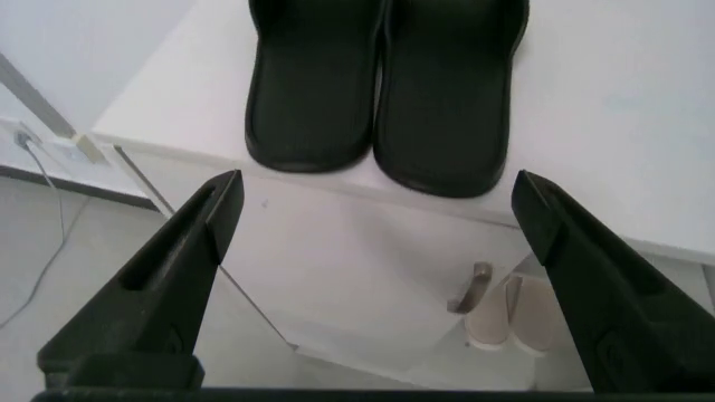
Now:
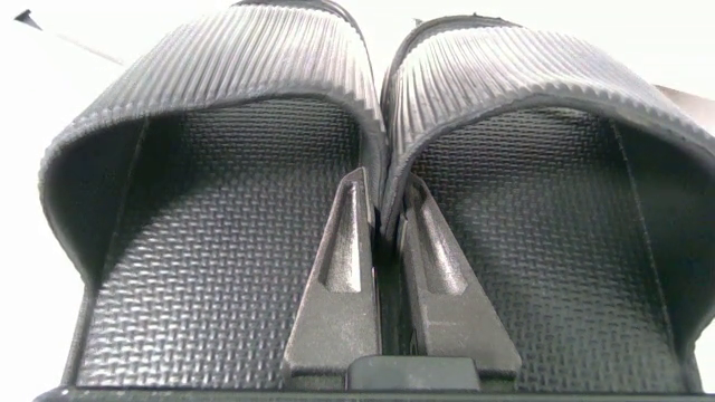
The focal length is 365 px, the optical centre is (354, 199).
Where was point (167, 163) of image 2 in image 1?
out of view
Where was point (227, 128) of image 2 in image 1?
out of view
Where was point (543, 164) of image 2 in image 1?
out of view
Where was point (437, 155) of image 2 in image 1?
out of view
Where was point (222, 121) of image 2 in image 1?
out of view
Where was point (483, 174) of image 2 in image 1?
out of view
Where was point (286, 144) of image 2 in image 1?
out of view
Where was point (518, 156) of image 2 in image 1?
out of view
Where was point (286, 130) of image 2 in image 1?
out of view
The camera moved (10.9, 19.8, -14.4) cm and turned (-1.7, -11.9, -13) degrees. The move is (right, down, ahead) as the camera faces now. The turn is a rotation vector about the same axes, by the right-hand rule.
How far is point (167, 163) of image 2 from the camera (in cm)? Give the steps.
Same point in image 1: out of view, so can't triangulate
Estimated depth ≈ 15.6 cm
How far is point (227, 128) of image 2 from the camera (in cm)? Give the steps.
Same point in image 1: out of view, so can't triangulate
Estimated depth ≈ 16.5 cm
